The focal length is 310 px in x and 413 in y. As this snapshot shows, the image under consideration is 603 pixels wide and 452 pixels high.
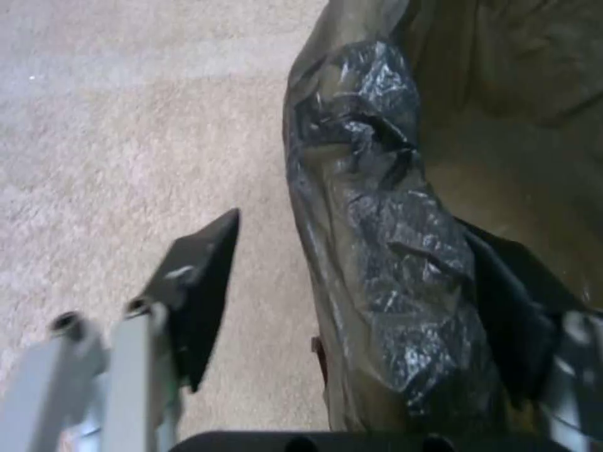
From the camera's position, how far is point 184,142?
0.353 meters

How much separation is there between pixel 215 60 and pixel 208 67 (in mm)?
12

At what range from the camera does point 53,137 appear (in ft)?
1.137

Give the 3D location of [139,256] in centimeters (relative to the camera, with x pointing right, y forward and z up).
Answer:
(-16.3, 31.0, -2.1)

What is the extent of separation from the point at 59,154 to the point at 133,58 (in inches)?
4.87

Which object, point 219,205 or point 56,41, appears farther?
point 56,41

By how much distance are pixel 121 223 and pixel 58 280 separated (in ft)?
0.227

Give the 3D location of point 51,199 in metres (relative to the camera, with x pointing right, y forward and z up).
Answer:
(-0.265, 0.322, 0.024)

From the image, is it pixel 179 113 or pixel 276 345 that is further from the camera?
pixel 179 113

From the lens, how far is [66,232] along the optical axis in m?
0.312

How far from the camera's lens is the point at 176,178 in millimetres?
338

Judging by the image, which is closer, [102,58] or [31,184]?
[31,184]

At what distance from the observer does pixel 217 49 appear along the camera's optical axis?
0.397 metres

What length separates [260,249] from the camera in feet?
1.036

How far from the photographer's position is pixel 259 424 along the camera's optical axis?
0.882 ft

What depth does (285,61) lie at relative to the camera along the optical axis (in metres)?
0.398

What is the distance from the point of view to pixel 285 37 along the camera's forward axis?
410 millimetres

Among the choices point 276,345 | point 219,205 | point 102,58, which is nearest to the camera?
point 276,345

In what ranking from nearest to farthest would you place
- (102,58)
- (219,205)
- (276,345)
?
1. (276,345)
2. (219,205)
3. (102,58)

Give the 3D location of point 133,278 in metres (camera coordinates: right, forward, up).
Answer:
(-0.167, 0.304, -0.037)

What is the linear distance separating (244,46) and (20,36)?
287 mm

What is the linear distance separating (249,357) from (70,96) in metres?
0.321

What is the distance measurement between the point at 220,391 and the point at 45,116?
0.318 metres
